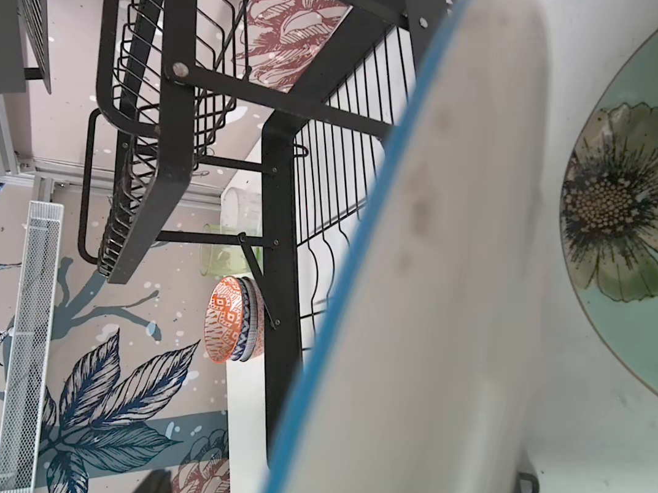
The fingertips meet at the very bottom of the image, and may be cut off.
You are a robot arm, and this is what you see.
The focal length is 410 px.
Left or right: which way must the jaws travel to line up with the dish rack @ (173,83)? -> The answer is left.
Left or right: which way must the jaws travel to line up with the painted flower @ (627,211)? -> The answer is right.
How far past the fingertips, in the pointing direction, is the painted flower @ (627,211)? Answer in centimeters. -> About 14.7 cm, forward only.
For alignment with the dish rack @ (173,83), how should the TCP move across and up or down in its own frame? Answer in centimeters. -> Go 6.7 cm left and 6.4 cm up.
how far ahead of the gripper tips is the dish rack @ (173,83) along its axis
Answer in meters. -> 0.167 m along the approach axis.
